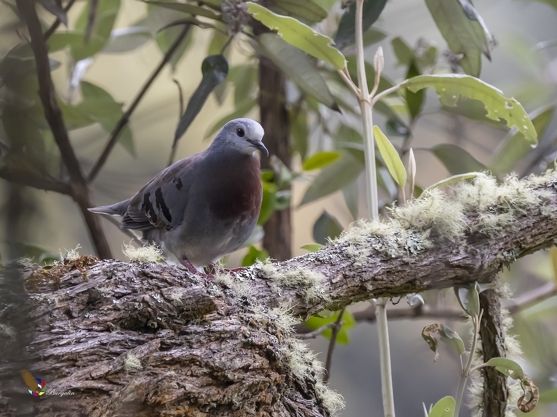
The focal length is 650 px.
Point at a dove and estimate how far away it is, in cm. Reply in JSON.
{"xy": [201, 198], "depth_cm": 67.2}
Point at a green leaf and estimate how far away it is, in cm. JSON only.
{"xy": [476, 92], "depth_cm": 64.0}
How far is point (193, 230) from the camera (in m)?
0.678
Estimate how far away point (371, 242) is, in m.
0.621
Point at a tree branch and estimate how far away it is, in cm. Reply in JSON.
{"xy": [134, 105], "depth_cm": 82.8}
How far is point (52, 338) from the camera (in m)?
0.489
